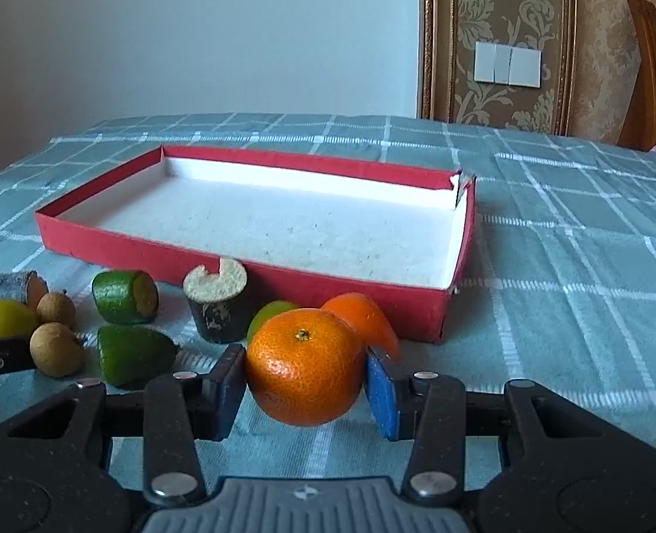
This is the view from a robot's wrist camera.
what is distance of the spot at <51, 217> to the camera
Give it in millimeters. 288
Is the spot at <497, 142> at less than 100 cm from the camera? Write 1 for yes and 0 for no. 1
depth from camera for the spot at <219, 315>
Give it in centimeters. 22.3
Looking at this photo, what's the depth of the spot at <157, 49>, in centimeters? 84.2
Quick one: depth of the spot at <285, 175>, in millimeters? 417
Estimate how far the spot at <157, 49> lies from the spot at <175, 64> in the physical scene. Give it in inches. 2.2
